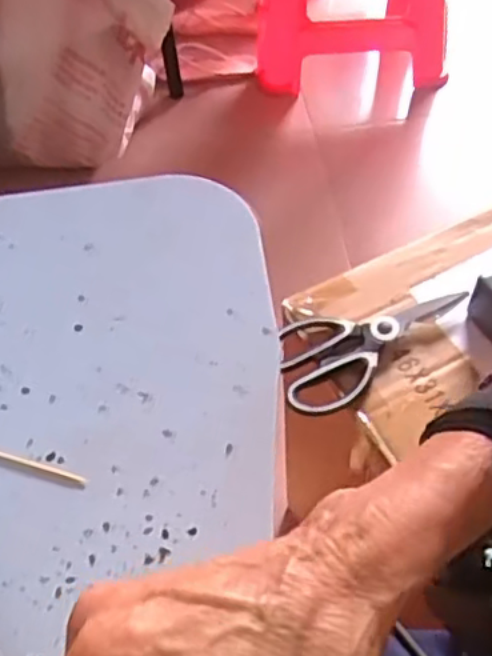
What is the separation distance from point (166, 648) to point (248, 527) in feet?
0.324

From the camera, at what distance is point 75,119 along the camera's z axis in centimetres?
140.4

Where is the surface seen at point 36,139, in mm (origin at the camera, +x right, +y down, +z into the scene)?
(-399, -362, 1436)

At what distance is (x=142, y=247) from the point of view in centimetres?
38.7

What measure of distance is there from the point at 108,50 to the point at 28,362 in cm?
108.3

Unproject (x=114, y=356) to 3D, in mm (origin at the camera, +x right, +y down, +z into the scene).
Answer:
(-60, 12, 351)

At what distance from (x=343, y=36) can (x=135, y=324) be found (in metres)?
1.414

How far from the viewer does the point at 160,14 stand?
48.27 inches

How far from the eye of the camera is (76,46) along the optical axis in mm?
1315

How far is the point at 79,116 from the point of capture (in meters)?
1.400

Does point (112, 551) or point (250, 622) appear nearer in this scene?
point (250, 622)

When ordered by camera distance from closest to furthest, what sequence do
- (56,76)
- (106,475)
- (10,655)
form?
(10,655) < (106,475) < (56,76)

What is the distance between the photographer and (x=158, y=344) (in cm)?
35.3

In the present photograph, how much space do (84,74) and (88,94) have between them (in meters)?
0.037

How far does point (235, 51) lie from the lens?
1791 mm

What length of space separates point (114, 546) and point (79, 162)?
4.101ft

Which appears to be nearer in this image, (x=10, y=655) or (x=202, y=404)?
(x=10, y=655)

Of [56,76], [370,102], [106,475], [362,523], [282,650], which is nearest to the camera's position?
[282,650]

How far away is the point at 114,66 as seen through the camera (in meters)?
1.322

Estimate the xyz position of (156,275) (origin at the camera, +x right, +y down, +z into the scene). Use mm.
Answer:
(-44, -27, 376)

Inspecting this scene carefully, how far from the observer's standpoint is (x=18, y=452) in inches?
12.93

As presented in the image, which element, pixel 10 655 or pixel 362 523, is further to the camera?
pixel 10 655
